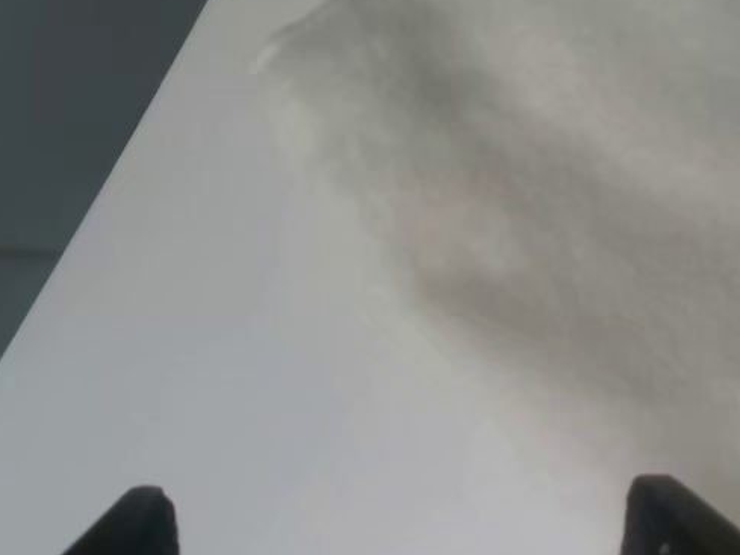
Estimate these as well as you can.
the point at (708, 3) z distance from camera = 194 mm
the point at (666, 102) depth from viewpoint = 196 mm
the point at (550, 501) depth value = 222 mm
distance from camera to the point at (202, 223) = 278 mm
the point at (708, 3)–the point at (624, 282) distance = 60 mm
